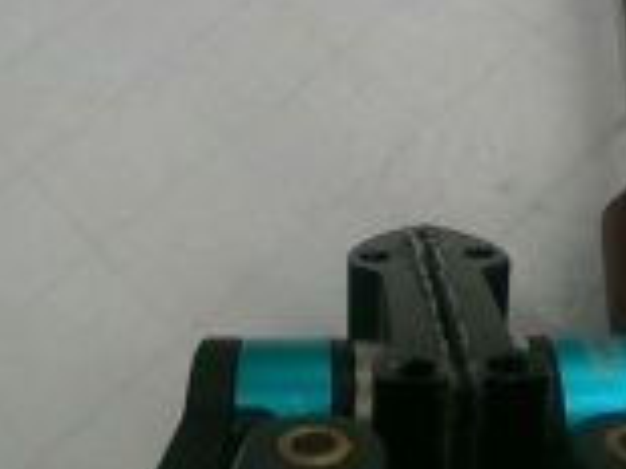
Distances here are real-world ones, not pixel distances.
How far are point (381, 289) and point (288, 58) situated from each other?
0.058 m

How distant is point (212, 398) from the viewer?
0.265 feet

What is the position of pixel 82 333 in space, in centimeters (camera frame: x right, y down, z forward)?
(-3.1, 1.3, 11.9)

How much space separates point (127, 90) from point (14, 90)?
0.062 feet

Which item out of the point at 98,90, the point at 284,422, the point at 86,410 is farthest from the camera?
the point at 98,90

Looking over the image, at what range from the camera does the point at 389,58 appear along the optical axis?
0.135 meters

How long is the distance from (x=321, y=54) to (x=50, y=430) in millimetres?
68

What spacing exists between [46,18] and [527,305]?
9.4 cm

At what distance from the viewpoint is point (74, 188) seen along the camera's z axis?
0.430 ft

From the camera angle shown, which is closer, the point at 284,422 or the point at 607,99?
the point at 284,422

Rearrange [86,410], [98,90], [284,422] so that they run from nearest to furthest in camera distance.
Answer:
1. [284,422]
2. [86,410]
3. [98,90]

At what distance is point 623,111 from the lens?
12.5 cm

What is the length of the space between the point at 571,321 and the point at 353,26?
0.061 meters

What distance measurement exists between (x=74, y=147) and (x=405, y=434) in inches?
3.22

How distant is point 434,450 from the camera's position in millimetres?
73

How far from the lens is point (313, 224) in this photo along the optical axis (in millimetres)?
123

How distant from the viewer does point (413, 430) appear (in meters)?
0.073

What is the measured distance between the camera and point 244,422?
0.261 ft

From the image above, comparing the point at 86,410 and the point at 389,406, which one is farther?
the point at 86,410

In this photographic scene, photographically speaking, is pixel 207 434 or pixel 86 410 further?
pixel 86 410

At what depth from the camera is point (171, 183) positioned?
0.424ft

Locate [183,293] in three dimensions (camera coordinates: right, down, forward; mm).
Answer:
(-17, 8, 119)

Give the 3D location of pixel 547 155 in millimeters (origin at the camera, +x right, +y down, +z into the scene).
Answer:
(33, -11, 123)
